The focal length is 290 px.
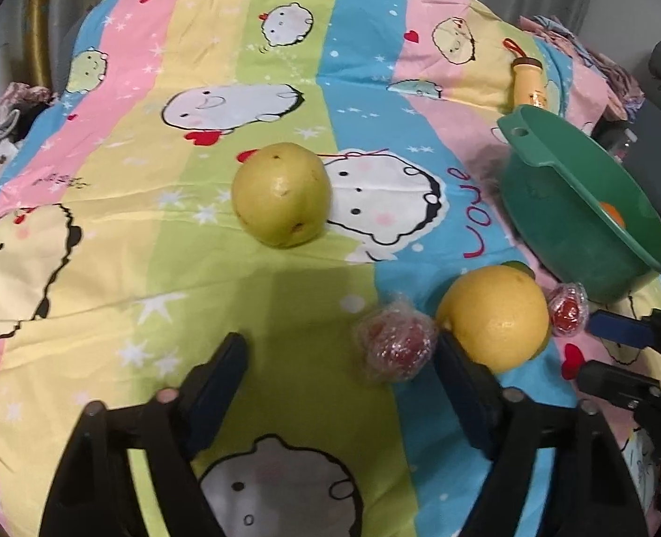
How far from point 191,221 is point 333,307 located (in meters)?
0.102

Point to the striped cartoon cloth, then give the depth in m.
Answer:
(155,246), 0.147 m

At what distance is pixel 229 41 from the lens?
0.994 ft

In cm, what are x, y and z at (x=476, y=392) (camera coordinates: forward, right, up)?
(7.3, 4.4, -3.8)

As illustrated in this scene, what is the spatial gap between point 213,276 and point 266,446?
0.087m

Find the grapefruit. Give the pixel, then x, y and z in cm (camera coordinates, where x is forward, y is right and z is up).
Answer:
(495, 318), at (9.6, 6.3, -2.0)

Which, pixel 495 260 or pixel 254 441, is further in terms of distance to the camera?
pixel 495 260

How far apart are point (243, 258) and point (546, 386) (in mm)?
188

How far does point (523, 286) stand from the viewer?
0.339 feet

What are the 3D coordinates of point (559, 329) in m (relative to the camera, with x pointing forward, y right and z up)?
(0.131, 0.139, -0.039)

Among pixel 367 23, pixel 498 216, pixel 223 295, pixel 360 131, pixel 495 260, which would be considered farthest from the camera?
pixel 367 23

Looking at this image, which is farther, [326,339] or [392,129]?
[392,129]

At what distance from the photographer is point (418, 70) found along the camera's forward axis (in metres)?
0.369

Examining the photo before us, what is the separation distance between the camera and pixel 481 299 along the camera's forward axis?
104mm

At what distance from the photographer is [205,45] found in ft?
0.970

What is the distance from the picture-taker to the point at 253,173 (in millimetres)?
132

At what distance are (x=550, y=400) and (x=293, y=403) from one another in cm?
14.1

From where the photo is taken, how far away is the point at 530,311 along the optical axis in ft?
0.314

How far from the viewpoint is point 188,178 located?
18.6cm
